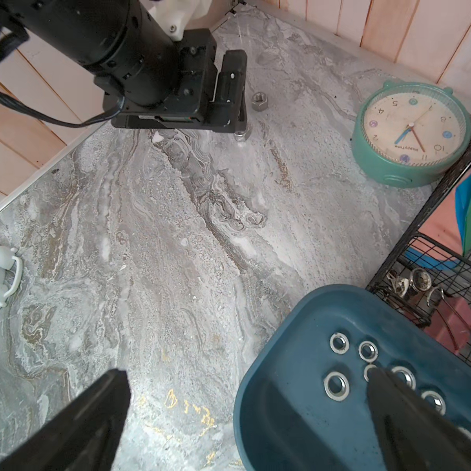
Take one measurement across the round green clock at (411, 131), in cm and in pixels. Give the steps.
Real span ~ 12.7 cm
Opposite edges: (402, 187), (420, 83)
Apparent span = sqrt((420 - 402)**2 + (187 - 83)**2) = 106 px
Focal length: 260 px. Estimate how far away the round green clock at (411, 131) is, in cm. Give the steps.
Distance = focal length * real span / apparent span = 260 * 12.7 / 106 = 31.2 cm
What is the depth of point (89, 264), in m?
0.357
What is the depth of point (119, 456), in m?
0.272
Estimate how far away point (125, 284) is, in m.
0.339
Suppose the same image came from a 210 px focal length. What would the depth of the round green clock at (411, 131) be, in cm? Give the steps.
Distance = focal length * real span / apparent span = 210 * 12.7 / 106 = 25.2 cm
